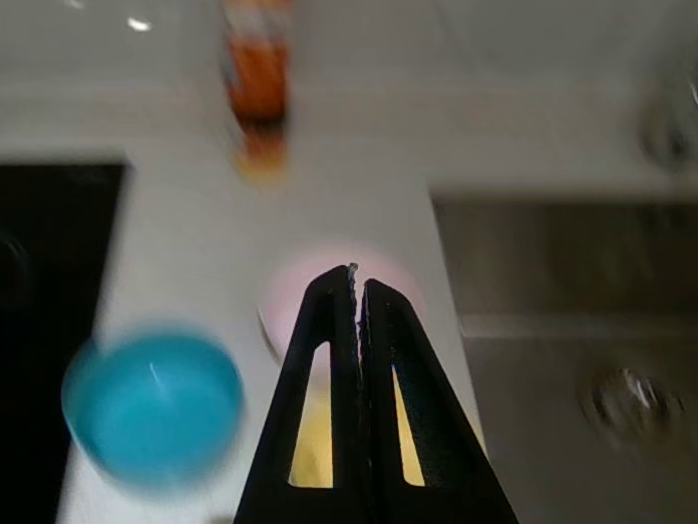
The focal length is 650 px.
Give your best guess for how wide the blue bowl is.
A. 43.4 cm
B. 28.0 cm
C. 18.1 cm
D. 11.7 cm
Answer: D
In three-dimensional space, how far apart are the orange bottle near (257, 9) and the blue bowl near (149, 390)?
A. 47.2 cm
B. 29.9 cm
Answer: B
